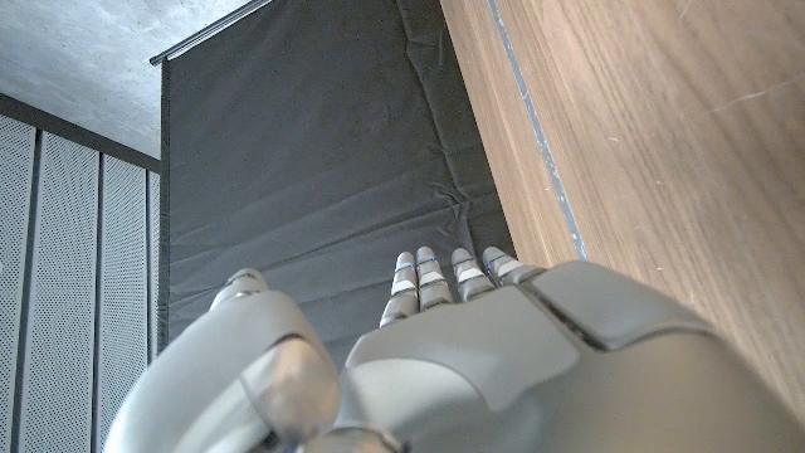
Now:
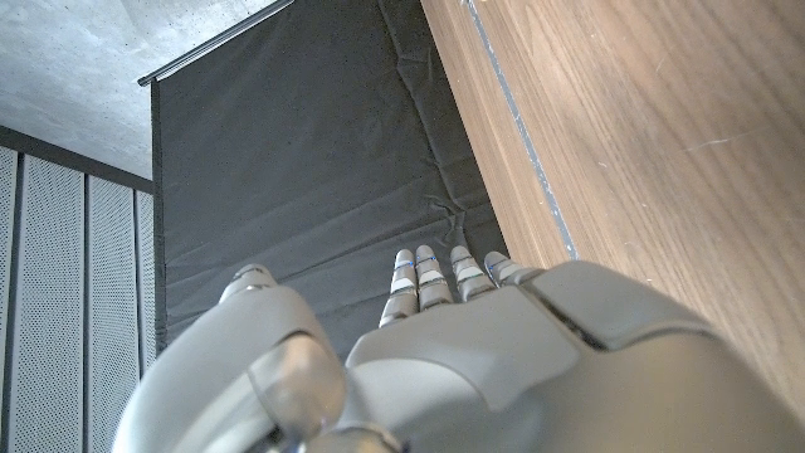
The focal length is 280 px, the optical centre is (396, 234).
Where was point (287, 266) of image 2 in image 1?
[287, 249]
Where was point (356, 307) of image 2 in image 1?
[355, 294]
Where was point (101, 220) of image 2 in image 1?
[114, 199]
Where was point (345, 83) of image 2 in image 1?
[353, 65]
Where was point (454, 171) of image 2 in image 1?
[461, 159]
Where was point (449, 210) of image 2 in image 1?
[454, 199]
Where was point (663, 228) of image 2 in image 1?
[679, 207]
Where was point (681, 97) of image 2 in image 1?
[708, 46]
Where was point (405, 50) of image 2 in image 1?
[416, 32]
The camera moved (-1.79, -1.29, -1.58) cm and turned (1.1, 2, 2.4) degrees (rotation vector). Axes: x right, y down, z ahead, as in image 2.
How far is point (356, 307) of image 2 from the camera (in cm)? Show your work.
Same point in image 1: (355, 294)
Lens distortion: small
With the camera's turn undone = (355, 294) rotated by (-1.1, -2, -2.4) degrees = (347, 302)
Shift in x = 347 - 356 = -9 px, too small to triangulate
Depth ~ 60.4 cm
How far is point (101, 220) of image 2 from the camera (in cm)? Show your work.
Same point in image 1: (114, 199)
Lens distortion: small
With the camera's turn undone = (114, 199) rotated by (-1.1, -2, -2.4) degrees = (93, 216)
Shift in x = 93 - 101 = -8 px, too small to triangulate
Depth ~ 126.5 cm
